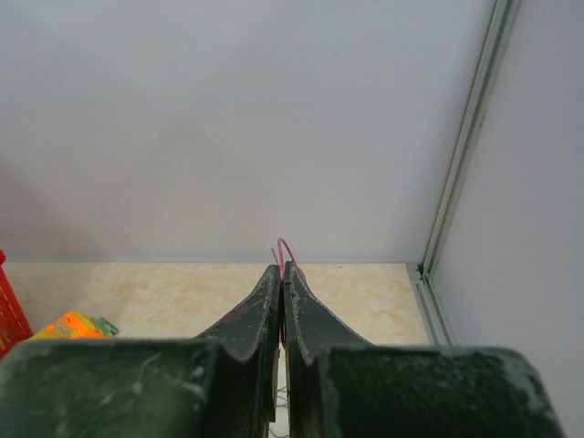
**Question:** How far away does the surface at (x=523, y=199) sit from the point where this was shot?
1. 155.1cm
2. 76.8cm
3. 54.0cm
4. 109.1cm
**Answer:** 3

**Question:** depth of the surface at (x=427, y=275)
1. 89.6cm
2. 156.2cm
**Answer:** 1

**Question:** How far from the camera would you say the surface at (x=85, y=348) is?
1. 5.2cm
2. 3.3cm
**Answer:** 2

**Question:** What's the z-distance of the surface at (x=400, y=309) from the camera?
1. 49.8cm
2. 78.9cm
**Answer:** 2

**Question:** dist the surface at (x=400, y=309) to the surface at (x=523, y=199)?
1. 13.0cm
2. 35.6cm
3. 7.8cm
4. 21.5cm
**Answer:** 2

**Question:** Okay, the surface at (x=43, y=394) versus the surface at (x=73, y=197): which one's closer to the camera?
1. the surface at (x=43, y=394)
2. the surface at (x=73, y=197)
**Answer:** 1

